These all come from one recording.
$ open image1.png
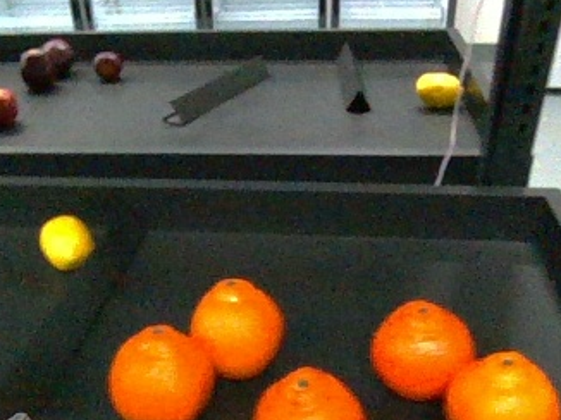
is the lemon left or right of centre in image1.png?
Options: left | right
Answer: left
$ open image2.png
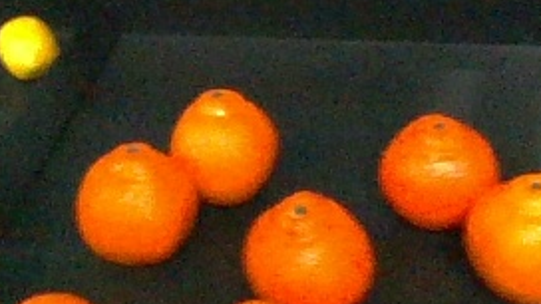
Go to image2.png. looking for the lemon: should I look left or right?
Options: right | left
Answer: left
